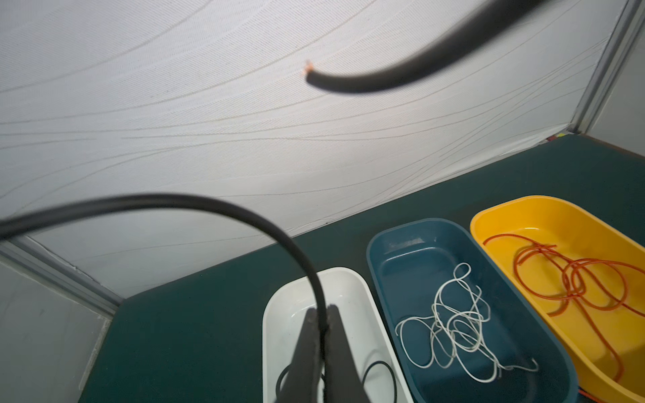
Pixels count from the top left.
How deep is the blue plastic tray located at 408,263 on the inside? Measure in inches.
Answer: 2.5 inches
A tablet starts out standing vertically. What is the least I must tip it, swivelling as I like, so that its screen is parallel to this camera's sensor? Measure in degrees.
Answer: 40 degrees
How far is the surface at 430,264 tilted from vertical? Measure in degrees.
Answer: 86 degrees
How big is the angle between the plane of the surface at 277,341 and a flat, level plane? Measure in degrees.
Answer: 81 degrees
